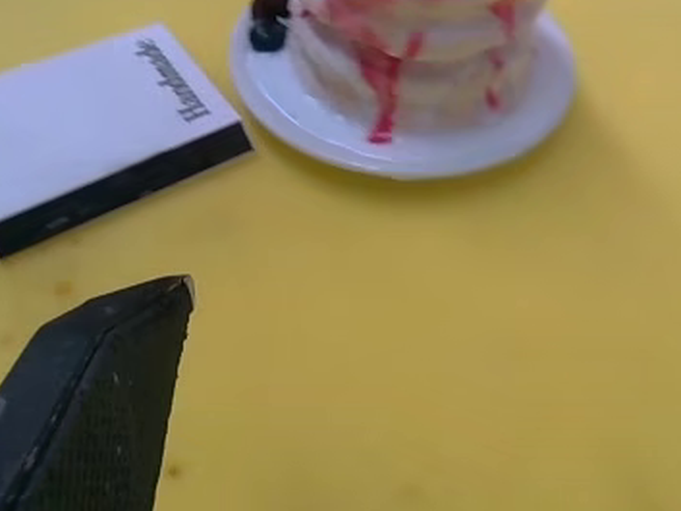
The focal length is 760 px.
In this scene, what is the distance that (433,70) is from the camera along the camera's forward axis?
223 mm

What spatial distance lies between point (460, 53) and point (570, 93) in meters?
0.055

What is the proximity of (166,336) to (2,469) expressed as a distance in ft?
0.107

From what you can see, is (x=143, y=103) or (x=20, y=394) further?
(x=143, y=103)

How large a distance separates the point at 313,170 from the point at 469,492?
0.115 meters

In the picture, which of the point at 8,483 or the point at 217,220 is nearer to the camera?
the point at 8,483

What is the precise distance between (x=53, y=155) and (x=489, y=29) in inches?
5.47

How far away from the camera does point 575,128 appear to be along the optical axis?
263mm

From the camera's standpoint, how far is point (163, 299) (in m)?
0.093

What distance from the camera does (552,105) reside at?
9.65 inches

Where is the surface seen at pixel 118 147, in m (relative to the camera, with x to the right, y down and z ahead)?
(-0.069, -0.034, 0.241)

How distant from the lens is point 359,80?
9.02 inches

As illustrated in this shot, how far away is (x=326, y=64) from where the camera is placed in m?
0.235

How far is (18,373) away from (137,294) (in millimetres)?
20

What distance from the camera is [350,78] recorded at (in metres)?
0.231

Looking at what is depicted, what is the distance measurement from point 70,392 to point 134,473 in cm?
1.7

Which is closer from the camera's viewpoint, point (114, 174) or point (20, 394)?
point (20, 394)

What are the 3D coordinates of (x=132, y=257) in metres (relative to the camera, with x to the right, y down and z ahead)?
(-0.061, 0.000, 0.228)

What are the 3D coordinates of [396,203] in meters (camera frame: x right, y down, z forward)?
(0.018, -0.017, 0.242)

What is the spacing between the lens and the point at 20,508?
0.061 meters

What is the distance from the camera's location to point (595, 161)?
0.254 meters
